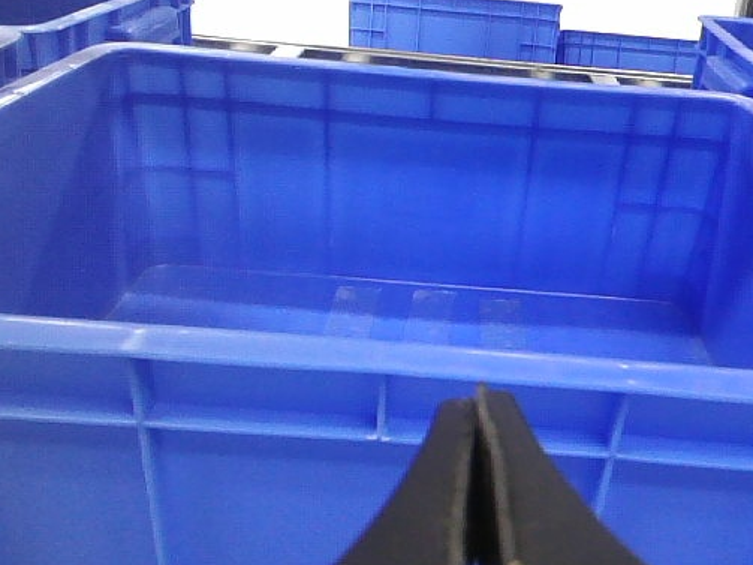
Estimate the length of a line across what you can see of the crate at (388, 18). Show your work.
Real span ~ 43.4 cm
Edge pixels: (349, 15), (557, 34)
Span in pixels = sqrt((557 - 349)**2 + (34 - 15)**2) = 209 px
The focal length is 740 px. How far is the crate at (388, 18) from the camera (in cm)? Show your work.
Depth = focal length * real span / span in pixels = 740 * 43.4 / 209 = 153.7 cm
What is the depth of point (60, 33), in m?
0.51
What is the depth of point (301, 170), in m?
0.51
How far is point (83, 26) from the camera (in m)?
0.54
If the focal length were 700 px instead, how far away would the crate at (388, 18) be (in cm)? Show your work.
Depth = focal length * real span / span in pixels = 700 * 43.4 / 209 = 145.4 cm
